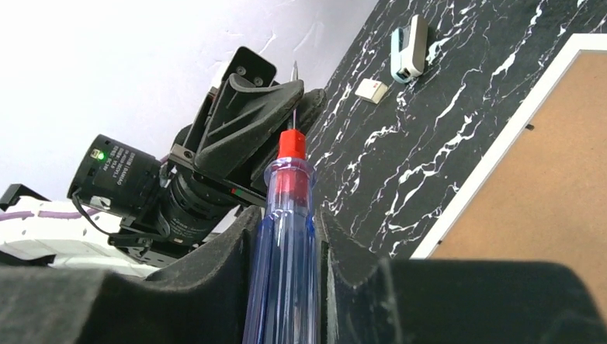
* **lens-to-point at column 8, row 247 distance:** 388 millimetres.
* **the point at column 425, row 123 camera distance:** 423 millimetres.
* **farther of the point at column 493, row 151 and the point at column 567, row 214:** The point at column 493, row 151.
